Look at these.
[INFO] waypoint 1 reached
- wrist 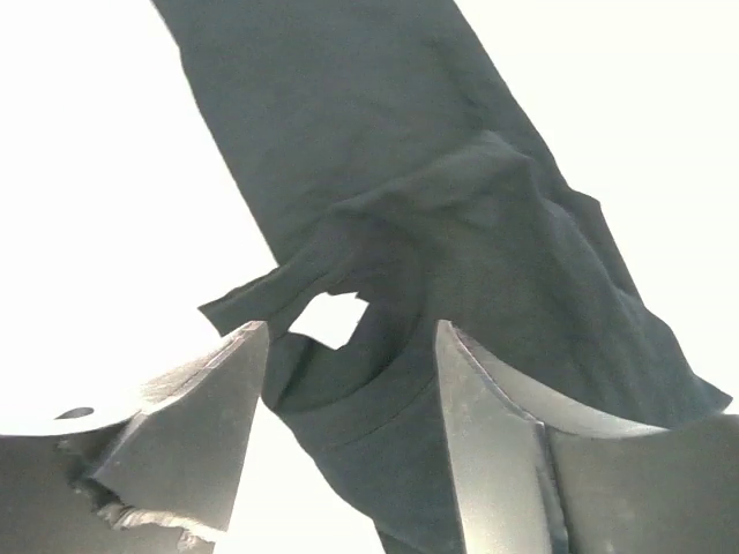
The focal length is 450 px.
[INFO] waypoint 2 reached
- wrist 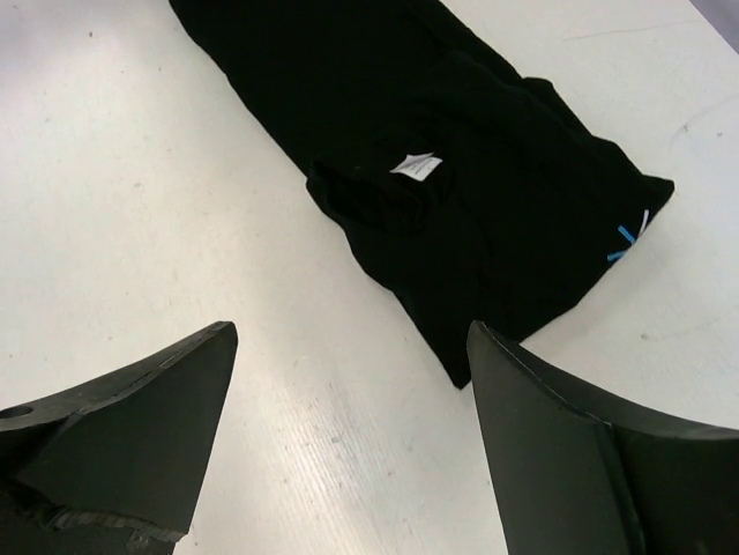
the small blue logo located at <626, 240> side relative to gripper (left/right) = right
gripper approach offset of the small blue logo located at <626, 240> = 12.8 centimetres
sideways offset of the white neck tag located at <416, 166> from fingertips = right 4.0 centimetres
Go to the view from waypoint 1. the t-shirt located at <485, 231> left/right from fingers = right 7.2 centimetres
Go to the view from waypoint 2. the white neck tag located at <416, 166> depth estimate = 33.8 centimetres
